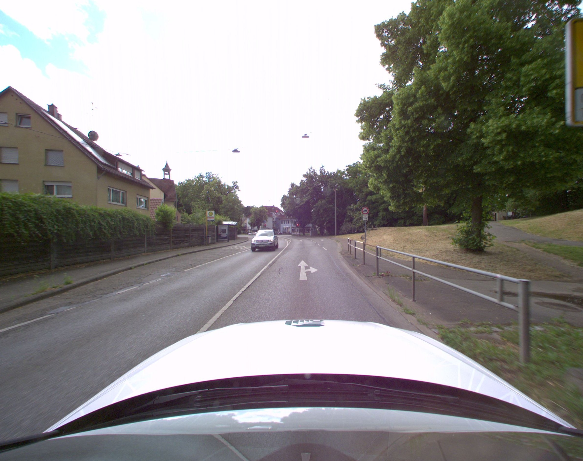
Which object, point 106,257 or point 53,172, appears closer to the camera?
point 106,257

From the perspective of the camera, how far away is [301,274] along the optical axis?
8180 millimetres

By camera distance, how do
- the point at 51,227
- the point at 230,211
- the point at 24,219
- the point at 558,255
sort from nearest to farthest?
the point at 24,219 < the point at 51,227 < the point at 558,255 < the point at 230,211

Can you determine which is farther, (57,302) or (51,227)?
(51,227)

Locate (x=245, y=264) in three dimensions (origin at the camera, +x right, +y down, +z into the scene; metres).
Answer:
(-2.18, 1.58, 11.44)

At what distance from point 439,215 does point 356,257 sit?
105 ft

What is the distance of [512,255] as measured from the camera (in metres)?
9.36

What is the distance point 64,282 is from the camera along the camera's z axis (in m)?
6.61

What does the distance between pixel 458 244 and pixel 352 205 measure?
4132cm

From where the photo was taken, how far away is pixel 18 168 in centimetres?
1958

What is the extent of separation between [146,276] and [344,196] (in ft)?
154

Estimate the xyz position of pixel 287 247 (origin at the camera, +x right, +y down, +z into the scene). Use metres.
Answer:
(-0.31, 1.60, 22.90)

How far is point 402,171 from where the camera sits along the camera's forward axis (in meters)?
9.52

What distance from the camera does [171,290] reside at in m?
6.49

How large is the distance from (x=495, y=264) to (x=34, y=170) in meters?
30.7

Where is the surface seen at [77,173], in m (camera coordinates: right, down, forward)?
(-17.49, -4.64, 20.14)

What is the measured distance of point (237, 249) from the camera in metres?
20.7

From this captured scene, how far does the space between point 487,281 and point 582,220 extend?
54.5 feet

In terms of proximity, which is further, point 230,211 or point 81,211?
point 230,211

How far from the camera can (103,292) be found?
6.47 metres

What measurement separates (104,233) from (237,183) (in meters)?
41.6

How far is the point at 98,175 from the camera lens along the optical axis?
2056cm

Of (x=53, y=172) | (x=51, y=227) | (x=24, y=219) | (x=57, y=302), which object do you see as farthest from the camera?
(x=53, y=172)
